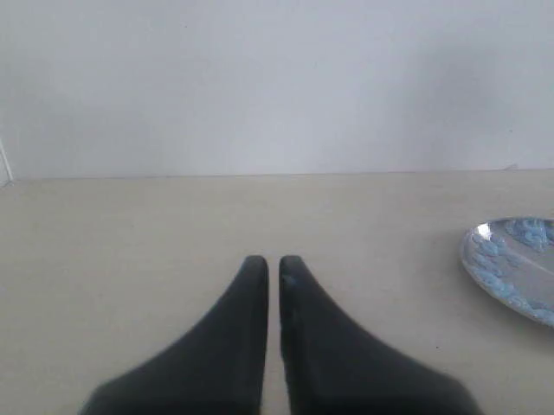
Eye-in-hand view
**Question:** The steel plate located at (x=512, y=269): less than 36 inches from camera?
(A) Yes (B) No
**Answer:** A

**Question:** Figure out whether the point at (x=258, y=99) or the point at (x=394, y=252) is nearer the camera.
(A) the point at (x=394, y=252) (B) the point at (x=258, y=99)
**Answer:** A

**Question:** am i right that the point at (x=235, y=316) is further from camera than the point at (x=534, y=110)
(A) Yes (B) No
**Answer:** B

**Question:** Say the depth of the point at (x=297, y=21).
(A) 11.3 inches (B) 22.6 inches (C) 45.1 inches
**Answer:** B

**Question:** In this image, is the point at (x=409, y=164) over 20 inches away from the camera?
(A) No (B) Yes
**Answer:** B

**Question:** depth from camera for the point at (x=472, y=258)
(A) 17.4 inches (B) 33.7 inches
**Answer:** A

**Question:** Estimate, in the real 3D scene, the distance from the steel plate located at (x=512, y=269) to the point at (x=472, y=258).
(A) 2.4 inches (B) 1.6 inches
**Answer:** B

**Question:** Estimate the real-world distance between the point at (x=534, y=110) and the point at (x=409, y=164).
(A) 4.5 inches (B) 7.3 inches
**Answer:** B

